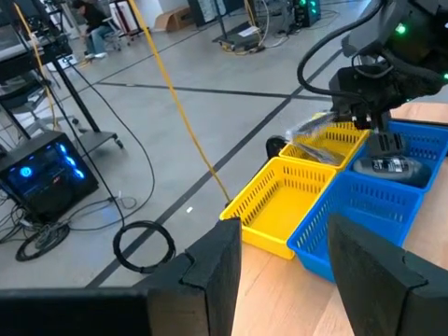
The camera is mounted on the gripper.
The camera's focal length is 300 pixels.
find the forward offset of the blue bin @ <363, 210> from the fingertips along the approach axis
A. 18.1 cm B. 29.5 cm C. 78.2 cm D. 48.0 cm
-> B. 29.5 cm
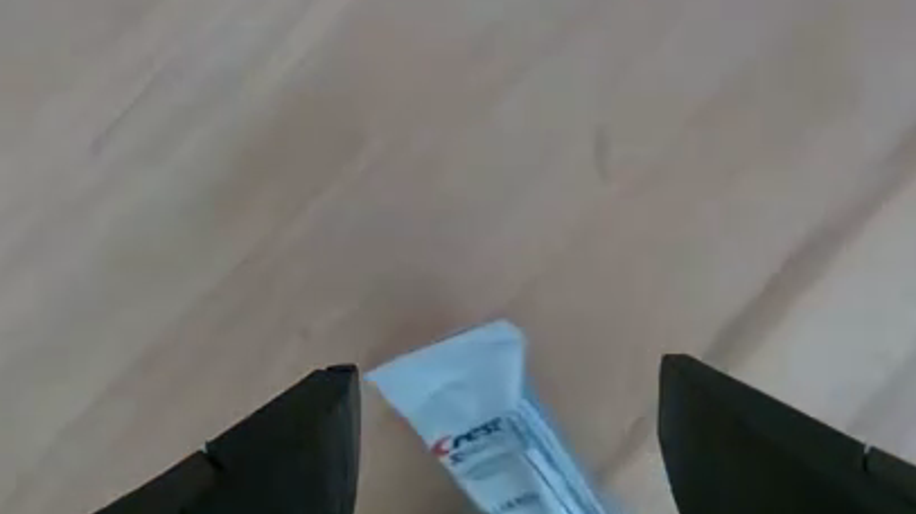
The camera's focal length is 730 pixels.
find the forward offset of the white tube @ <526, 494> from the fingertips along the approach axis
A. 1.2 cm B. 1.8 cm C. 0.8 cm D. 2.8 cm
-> D. 2.8 cm
